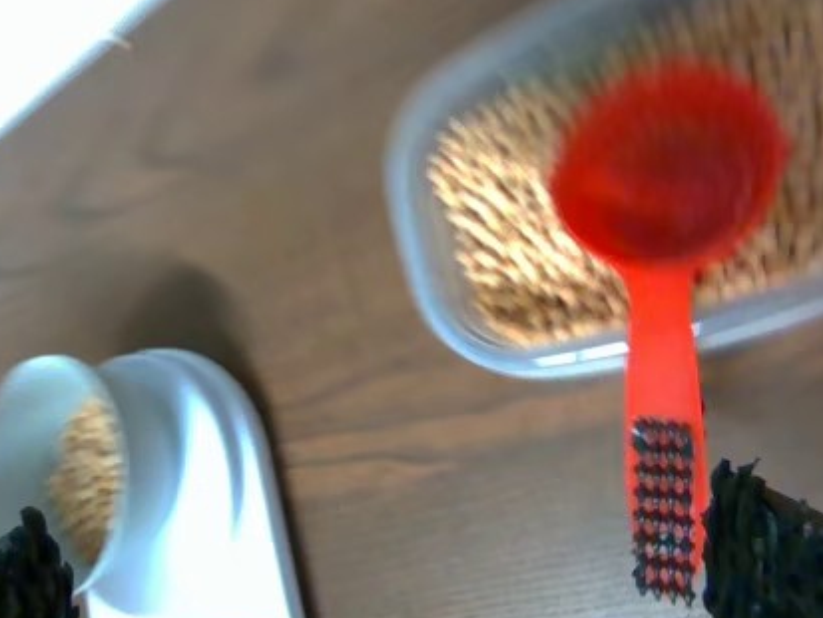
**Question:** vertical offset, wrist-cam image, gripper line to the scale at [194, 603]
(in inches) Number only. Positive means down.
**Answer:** 8.1

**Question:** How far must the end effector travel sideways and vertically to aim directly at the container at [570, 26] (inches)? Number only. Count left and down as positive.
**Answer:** [-2.8, -2.8]

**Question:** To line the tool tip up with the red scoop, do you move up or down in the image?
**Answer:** up

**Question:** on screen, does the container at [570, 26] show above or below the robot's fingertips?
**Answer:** above

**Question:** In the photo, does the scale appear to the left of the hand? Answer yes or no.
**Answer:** yes

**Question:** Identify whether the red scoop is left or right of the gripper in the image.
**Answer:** right

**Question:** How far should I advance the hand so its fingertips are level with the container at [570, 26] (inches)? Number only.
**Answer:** 6.8

